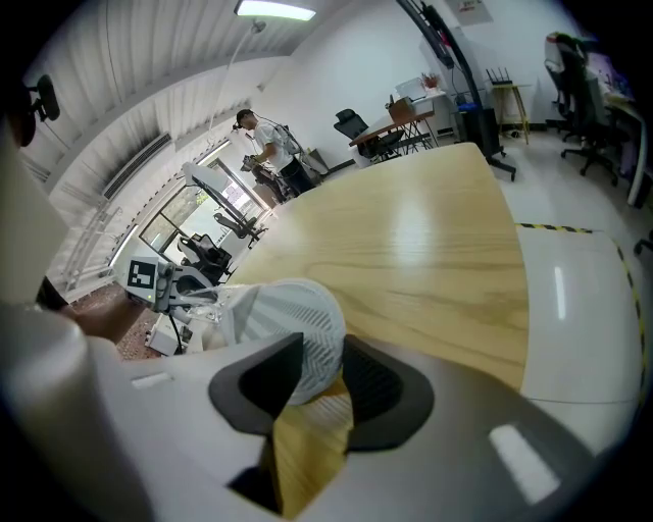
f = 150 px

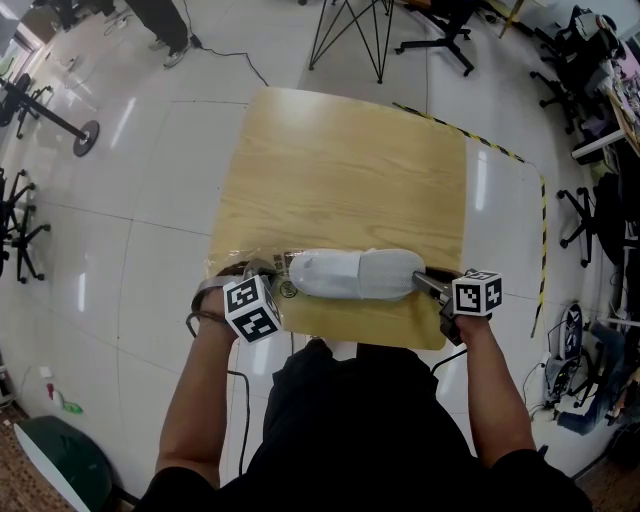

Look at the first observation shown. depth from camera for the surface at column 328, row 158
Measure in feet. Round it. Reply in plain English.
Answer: Maybe 11 feet.
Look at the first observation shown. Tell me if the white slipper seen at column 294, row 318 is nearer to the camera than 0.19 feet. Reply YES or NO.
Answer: NO
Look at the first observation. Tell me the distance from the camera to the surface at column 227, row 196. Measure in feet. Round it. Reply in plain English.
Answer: 14 feet.
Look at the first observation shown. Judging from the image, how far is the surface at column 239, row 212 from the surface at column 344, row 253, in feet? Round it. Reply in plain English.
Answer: Best guess: 18 feet.
